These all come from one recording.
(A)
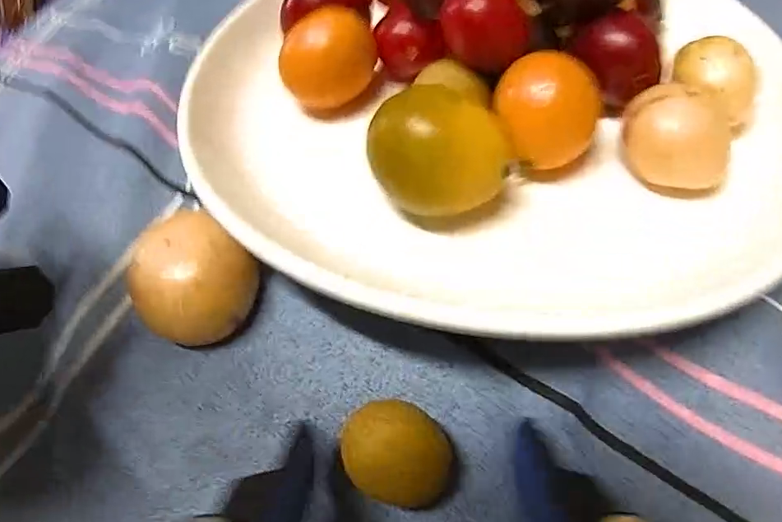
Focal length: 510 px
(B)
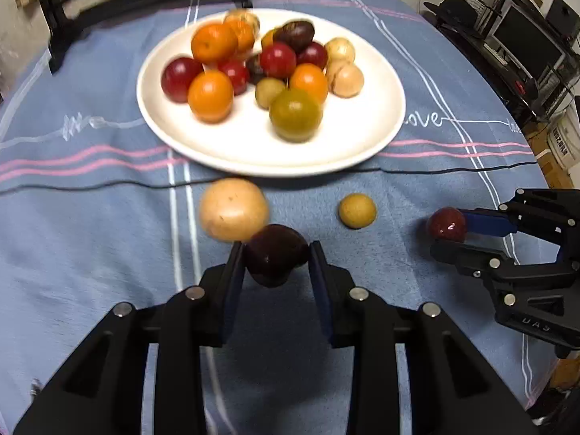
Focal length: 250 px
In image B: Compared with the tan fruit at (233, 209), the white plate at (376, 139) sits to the right in the photo.
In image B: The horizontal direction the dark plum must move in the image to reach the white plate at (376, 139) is right.
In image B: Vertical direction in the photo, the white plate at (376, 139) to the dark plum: down.
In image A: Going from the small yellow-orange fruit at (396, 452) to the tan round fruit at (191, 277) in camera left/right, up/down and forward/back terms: 0.060 meters to the left, 0.041 meters up and 0.024 meters forward.
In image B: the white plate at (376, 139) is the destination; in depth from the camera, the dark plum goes farther
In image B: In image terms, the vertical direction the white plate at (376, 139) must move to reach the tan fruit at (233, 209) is down.
